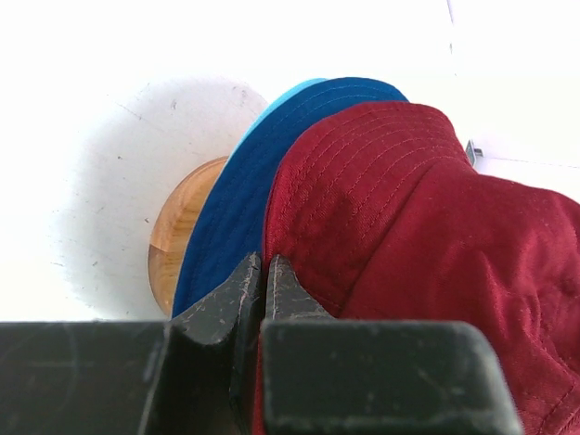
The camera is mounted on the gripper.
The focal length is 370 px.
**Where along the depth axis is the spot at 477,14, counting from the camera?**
approx. 0.578 m

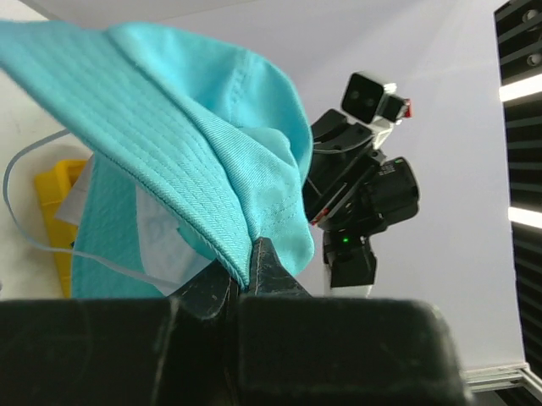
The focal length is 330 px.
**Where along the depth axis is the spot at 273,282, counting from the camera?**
approx. 0.090 m

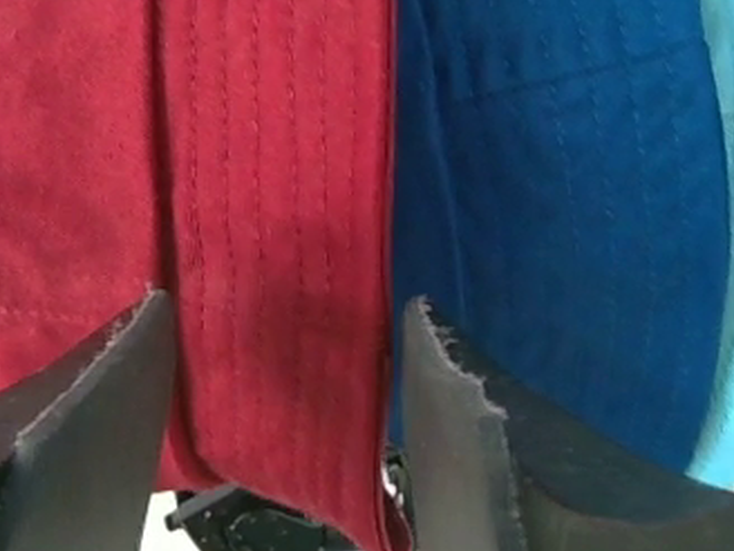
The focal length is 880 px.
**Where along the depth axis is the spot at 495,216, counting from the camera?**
approx. 0.169 m

